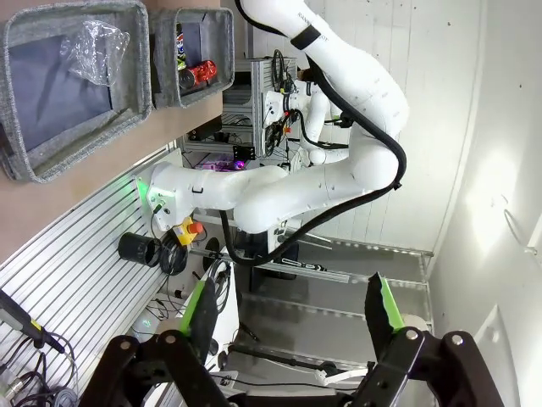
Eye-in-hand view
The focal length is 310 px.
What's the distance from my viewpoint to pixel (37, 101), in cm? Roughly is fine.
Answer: 33 centimeters
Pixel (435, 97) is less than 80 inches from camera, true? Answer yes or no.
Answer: No
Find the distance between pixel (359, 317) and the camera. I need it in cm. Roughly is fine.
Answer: 310 centimeters
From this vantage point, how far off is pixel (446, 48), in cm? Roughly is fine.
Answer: 275 centimeters
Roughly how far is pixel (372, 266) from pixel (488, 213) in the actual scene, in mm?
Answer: 1642 millimeters
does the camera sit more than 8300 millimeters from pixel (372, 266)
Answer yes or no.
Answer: No
